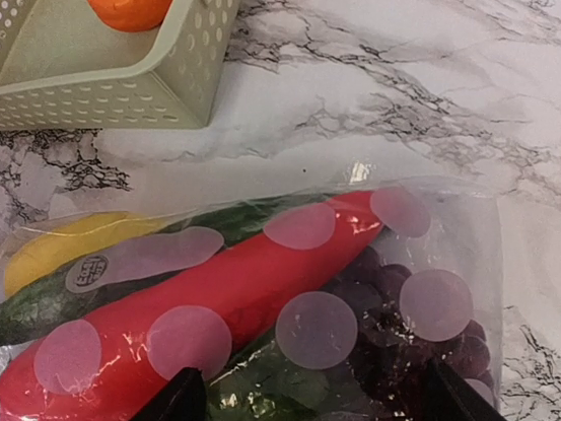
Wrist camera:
- Would the cucumber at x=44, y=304 be in the half of this photo touching the neighbouring image if the neighbour went on the right?
- No
- Sweeping your gaze up the frame from its lower edge, which would you notice first, the long red plastic pepper at x=80, y=382 or the cucumber?
- The long red plastic pepper
- If the image is revealed gradually from the bottom up, which of the long red plastic pepper at x=80, y=382 or the cucumber appears first?
- The long red plastic pepper
